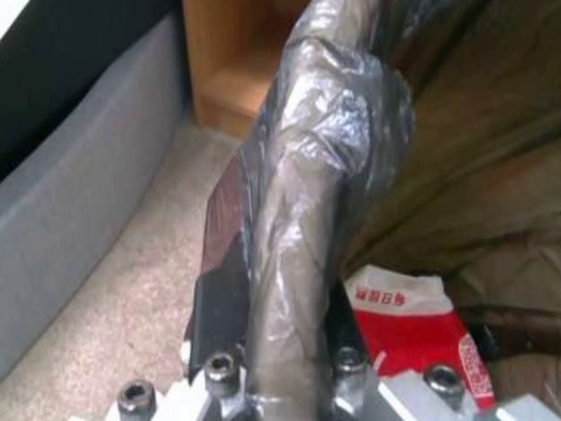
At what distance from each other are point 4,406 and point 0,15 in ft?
1.327

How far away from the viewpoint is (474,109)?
0.753ft

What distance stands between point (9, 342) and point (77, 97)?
29.1 cm

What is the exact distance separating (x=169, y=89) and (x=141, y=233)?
0.218 meters

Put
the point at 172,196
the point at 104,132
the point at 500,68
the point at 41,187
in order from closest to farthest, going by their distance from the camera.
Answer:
the point at 500,68, the point at 41,187, the point at 104,132, the point at 172,196

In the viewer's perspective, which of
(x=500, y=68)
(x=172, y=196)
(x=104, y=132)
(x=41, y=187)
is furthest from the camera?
(x=172, y=196)

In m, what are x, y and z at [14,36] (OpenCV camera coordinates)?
(-0.326, -0.161, 0.513)

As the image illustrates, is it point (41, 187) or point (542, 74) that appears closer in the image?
point (542, 74)

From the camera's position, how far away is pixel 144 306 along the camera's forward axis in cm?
70.1

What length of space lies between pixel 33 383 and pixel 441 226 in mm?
595

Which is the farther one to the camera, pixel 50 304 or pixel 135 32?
pixel 135 32

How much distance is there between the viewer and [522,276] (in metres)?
0.272

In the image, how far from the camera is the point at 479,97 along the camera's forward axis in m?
0.226

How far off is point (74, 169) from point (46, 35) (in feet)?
0.478

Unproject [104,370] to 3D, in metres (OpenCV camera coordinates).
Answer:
(-0.265, 0.181, 0.633)

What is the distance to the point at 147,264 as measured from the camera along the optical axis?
2.453ft

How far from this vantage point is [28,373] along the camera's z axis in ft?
2.005

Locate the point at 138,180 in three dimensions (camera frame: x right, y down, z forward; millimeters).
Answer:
(-264, -41, 799)

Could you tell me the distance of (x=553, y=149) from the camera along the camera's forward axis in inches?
9.42

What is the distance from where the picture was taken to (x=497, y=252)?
0.903 feet

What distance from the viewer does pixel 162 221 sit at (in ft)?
2.645

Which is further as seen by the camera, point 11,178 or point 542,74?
point 11,178

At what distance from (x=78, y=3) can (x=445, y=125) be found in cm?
54.9
